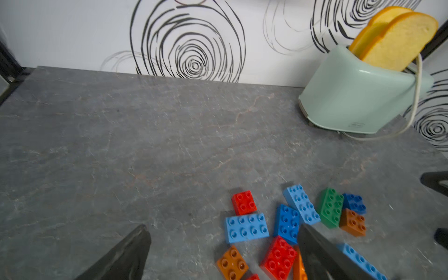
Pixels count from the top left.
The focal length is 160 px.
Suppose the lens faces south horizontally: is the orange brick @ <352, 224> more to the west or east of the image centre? west
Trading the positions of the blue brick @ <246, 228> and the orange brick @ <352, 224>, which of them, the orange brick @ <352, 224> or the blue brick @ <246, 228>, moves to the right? the blue brick
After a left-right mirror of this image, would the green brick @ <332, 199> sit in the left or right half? left
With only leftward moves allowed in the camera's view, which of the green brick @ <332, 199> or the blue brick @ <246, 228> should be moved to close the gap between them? the green brick
